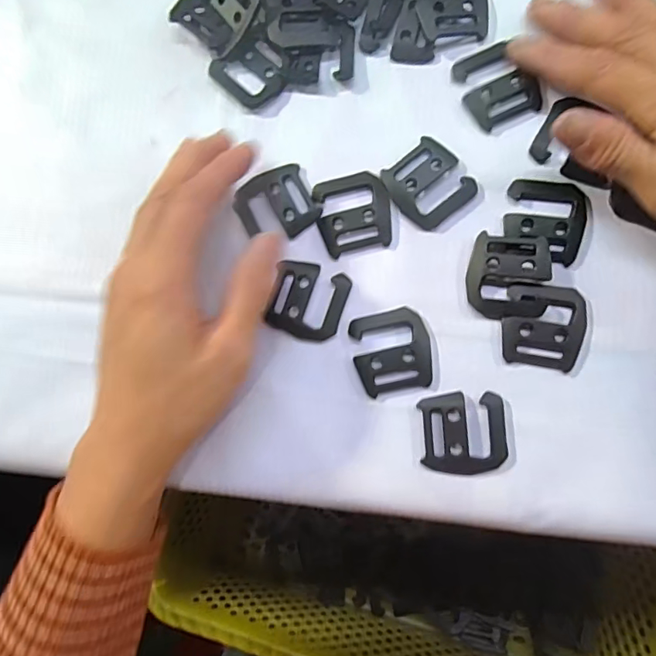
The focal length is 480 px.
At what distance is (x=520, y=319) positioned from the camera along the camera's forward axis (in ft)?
0.743

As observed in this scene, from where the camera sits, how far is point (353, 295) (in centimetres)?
23.8

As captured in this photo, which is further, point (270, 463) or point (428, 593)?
point (428, 593)

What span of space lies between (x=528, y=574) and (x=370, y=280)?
29.6 cm

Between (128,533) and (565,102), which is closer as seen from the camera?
(128,533)

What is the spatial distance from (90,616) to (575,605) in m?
0.349

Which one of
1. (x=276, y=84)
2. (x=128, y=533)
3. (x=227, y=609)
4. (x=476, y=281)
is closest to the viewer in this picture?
(x=128, y=533)

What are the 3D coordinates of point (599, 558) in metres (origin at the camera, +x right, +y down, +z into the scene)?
(0.210, 0.178, 0.374)

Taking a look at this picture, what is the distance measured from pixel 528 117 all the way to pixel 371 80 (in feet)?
0.264

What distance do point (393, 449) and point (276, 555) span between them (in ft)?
0.794

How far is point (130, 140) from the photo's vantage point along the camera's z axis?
10.24 inches

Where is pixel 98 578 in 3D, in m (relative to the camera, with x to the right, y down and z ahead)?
(-0.095, 0.103, 0.200)

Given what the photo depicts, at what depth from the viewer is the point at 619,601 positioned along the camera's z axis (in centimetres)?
34.8

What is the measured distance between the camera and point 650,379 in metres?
0.221

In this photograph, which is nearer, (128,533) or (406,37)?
(128,533)

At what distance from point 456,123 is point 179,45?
0.156 metres

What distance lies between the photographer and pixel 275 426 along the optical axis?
0.781 ft

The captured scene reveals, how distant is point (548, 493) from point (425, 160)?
167 mm

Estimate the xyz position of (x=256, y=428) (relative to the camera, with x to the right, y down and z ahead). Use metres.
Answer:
(-0.035, 0.049, 0.239)

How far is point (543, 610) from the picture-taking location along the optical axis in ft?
1.226

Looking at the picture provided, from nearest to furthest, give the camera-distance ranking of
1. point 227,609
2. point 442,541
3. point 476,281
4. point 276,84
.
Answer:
point 476,281 < point 276,84 < point 227,609 < point 442,541

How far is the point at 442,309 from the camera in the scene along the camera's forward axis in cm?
23.4

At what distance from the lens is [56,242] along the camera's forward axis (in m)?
0.263
